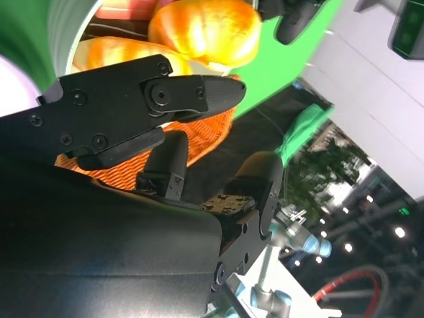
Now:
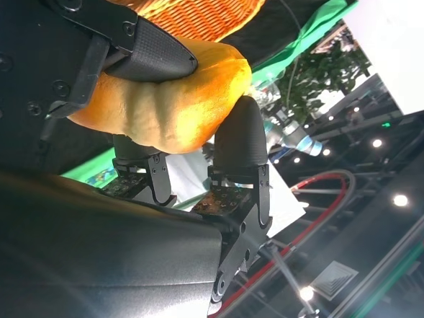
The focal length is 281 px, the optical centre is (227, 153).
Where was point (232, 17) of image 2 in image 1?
[205, 139]
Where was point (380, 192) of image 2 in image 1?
[419, 290]
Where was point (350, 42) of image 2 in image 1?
[343, 137]
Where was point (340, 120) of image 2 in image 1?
[354, 211]
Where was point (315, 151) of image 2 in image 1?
[324, 250]
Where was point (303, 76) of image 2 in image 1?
[306, 172]
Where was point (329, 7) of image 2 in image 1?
[306, 114]
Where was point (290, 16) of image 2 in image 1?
[273, 126]
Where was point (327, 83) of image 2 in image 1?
[332, 176]
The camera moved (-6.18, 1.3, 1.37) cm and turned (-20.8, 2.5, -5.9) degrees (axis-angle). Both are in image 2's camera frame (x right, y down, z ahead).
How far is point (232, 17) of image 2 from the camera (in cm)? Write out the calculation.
In image 1: (205, 139)
Lens distortion: small
With the camera's turn undone = (205, 139) rotated by (20.8, -2.5, 5.9) degrees = (197, 27)
Parallax in x = 197 - 232 = -35 px
Pixels from centre = 197 - 227 = -30 px
Depth = (focal length · move right - pixels from centre · move ahead) / parallax = (281 · (-6.18) - (-30) · 1.37) / (-35) = (-1736.58 - (-41.1)) / (-35) = -1695.48 / (-35) = 48.4 cm
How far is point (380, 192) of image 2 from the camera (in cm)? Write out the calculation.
In image 1: (419, 290)
Lens distortion: small
With the camera's turn undone = (419, 290) rotated by (20.8, -2.5, 5.9) degrees = (374, 192)
Parallax in x = 374 - 380 = -6 px, too small to triangulate
Depth by eye ≈ 398.1 cm
